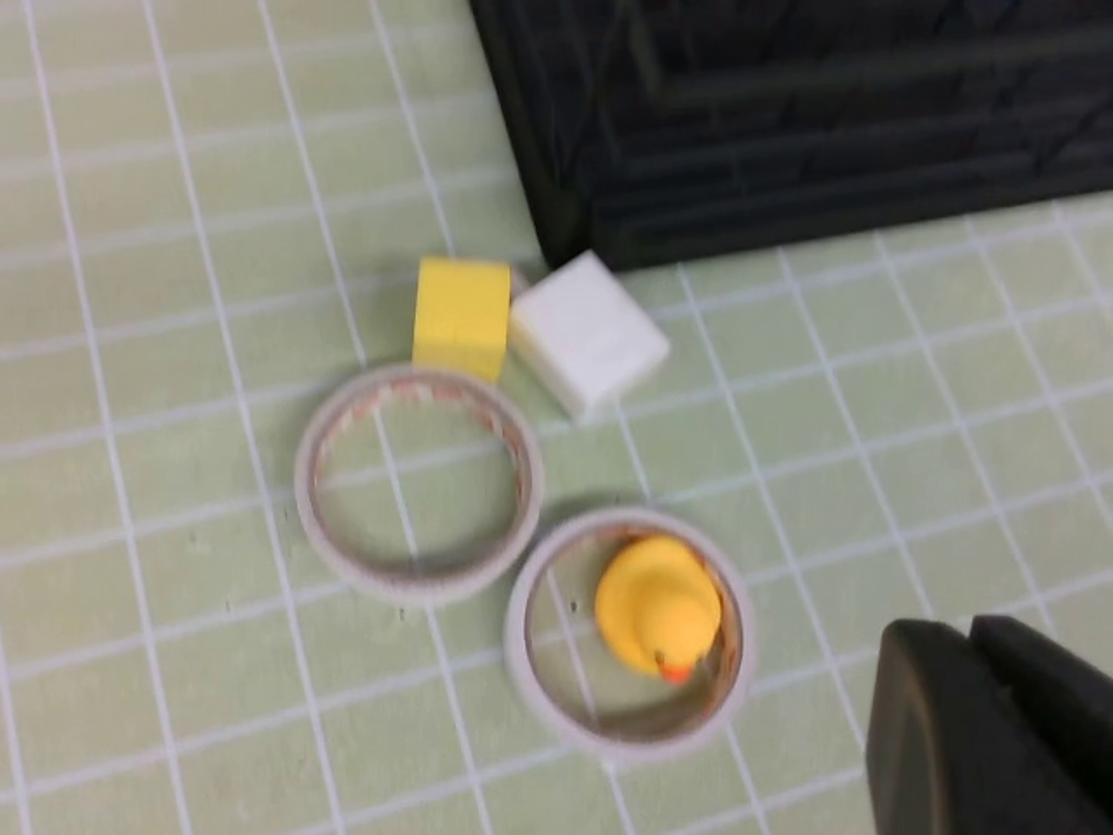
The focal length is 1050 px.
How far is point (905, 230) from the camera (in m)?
0.500
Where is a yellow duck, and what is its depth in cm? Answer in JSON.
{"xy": [659, 607], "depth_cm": 37.9}
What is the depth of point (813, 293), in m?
0.479
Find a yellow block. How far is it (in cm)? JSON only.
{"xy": [463, 315], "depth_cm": 40.8}
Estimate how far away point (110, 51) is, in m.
0.466
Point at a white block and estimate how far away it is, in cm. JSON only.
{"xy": [590, 334], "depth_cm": 41.9}
